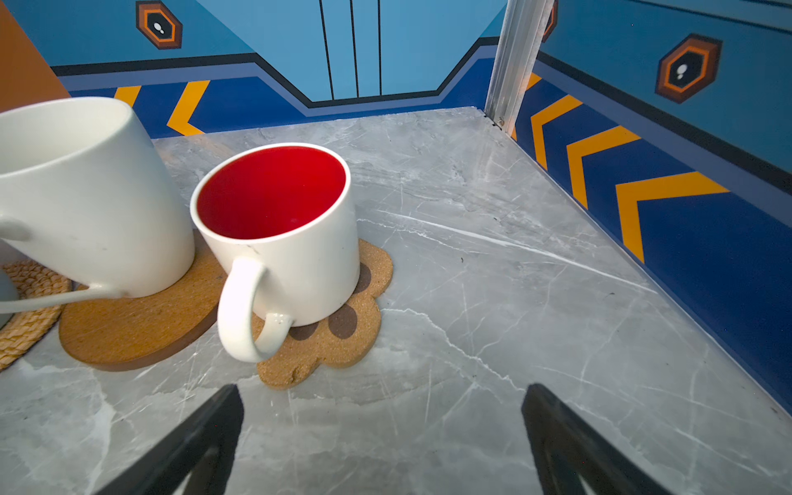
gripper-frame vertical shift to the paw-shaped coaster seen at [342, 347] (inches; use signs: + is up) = -1.9
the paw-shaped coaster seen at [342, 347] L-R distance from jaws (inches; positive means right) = -1.0
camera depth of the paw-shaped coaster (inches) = 7.0
